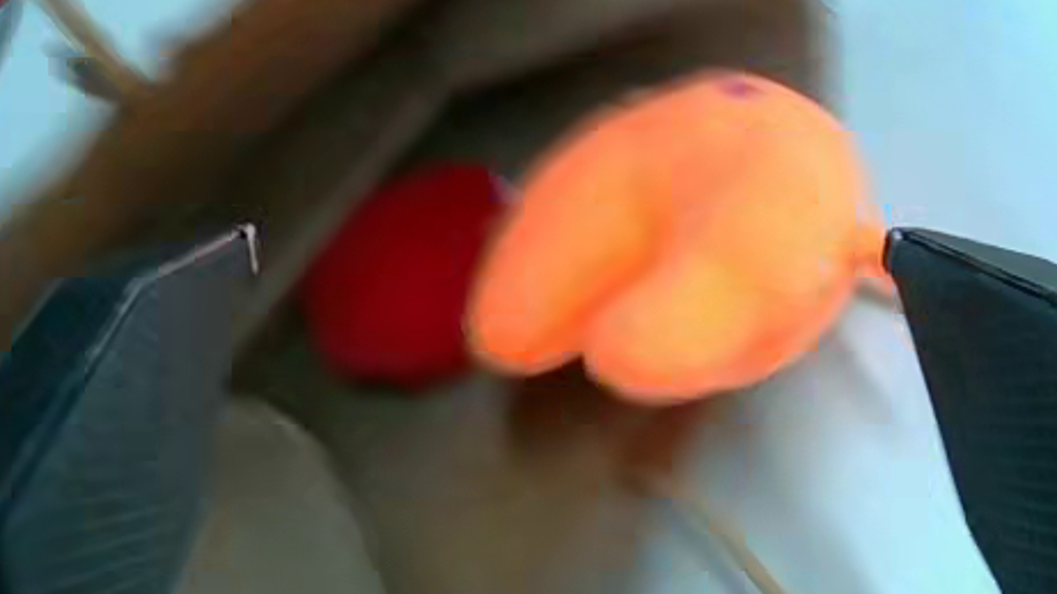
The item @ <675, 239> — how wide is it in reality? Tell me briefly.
Close to 0.09 meters.
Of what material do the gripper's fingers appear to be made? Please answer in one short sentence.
The gripper's fingers appear to be made of plastic or rubber.
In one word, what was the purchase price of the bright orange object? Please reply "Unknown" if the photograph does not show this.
Unknown
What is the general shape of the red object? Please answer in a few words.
A rounded oval
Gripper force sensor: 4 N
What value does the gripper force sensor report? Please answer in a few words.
4 N
